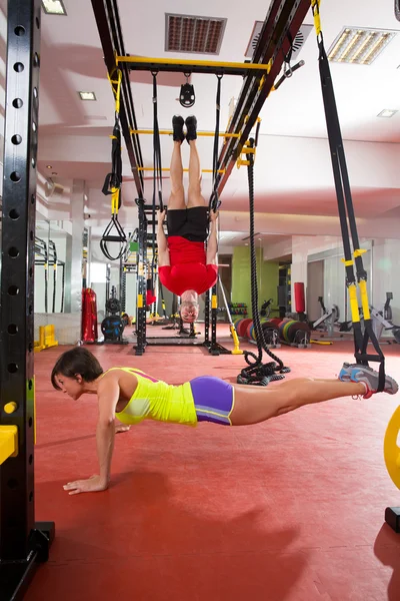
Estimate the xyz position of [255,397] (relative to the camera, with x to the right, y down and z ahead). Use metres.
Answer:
(0.28, 0.48, 2.16)

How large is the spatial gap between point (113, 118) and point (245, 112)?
4.02 meters

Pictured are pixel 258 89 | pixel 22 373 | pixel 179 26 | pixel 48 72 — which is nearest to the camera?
pixel 22 373

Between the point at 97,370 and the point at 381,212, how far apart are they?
394 inches

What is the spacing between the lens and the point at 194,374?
218 inches

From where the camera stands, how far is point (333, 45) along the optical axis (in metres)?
5.20

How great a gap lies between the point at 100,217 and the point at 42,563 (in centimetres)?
1129

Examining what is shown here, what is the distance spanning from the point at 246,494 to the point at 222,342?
25.8 ft

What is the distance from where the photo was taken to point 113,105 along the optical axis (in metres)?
6.60

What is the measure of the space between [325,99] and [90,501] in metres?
2.23

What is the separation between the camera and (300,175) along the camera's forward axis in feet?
26.3

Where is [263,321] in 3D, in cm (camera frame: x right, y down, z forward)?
(155, 50, 1050)

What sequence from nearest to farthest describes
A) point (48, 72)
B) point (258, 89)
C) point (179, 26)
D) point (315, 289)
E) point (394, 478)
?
point (394, 478), point (258, 89), point (179, 26), point (48, 72), point (315, 289)

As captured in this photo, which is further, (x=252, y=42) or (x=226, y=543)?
(x=252, y=42)

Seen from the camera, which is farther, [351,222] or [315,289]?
[315,289]

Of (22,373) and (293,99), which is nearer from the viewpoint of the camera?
(22,373)

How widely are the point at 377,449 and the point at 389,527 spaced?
1.09 m

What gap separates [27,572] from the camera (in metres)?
1.47

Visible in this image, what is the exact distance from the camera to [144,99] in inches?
251

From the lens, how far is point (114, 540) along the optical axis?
5.68 ft

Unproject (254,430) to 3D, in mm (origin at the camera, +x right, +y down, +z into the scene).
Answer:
(418, 992, 3293)

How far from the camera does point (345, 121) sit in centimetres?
717

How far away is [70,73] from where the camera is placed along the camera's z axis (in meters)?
5.75
